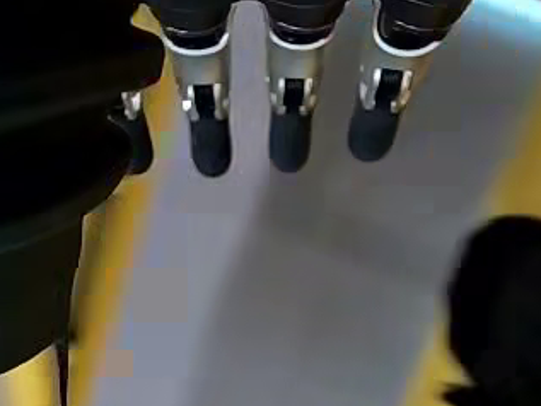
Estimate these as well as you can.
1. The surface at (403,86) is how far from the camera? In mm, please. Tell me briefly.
It's about 162 mm away.
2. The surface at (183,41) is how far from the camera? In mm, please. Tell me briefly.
It's about 147 mm away.
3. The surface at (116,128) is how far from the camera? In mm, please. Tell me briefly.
It's about 67 mm away.
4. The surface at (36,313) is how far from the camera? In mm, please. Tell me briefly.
It's about 63 mm away.
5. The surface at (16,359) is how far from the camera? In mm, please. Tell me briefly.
It's about 64 mm away.
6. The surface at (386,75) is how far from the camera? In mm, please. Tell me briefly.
It's about 157 mm away.
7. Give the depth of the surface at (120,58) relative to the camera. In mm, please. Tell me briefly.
Roughly 60 mm from the viewpoint.
